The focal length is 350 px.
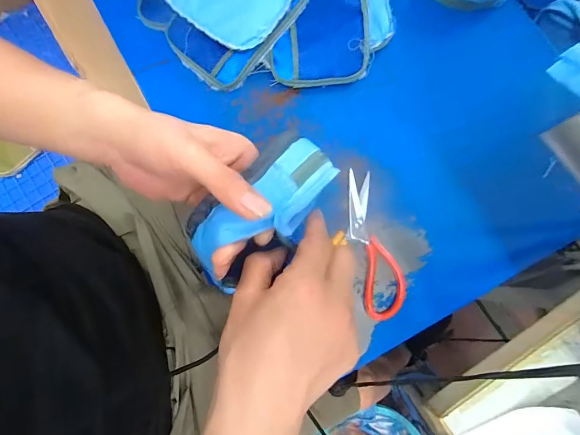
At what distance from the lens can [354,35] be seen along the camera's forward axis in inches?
19.71

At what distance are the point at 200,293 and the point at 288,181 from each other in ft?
0.98

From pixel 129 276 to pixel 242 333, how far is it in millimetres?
232

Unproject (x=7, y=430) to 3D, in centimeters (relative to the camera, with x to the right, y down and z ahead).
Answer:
(-17.6, 13.3, 20.2)

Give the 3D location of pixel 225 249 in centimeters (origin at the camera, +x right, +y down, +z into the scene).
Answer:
(-4.6, 2.2, 24.1)

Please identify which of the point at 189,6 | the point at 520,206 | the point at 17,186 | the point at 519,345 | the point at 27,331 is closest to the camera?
the point at 27,331

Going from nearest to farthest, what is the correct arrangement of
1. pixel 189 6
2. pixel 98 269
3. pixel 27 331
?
pixel 27 331, pixel 98 269, pixel 189 6

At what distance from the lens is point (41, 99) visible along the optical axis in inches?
9.25

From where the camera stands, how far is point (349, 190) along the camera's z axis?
0.49m

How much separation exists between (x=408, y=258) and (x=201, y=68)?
38.6cm

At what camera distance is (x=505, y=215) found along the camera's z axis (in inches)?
25.14

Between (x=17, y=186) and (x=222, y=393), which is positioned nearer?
(x=222, y=393)

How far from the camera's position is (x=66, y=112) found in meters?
0.24

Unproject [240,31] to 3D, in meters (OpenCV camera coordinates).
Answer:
(-0.067, -0.246, 0.461)

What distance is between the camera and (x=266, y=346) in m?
0.22

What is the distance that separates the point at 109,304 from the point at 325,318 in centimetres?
22.8

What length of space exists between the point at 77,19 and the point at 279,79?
366 mm

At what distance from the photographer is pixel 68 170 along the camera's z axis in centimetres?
48.6

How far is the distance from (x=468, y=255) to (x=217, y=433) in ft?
1.89

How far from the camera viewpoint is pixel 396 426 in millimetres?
842

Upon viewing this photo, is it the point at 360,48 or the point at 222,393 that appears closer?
the point at 222,393

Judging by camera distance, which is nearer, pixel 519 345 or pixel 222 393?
pixel 222 393

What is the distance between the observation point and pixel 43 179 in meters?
0.75
